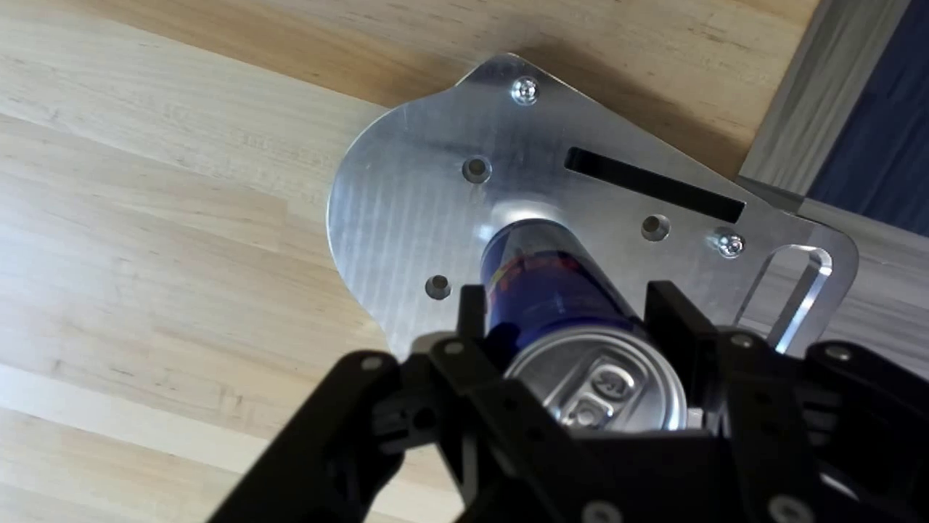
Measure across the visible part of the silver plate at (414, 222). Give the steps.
Physical size ≈ 23.8 cm
Opposite edges: (328, 207), (767, 203)
Size in the image = √((767 - 328)² + (207 - 203)²) = 439 px
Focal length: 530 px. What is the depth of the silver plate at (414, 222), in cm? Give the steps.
Distance from the camera = focal length × physical size / size in the image = 530 × 23.8 / 439 = 28.7 cm
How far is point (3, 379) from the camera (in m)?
0.354
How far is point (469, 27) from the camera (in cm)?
27.7
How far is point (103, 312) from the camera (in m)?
0.336
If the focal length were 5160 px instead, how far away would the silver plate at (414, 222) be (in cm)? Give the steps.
Distance from the camera = focal length × physical size / size in the image = 5160 × 23.8 / 439 = 279.7 cm
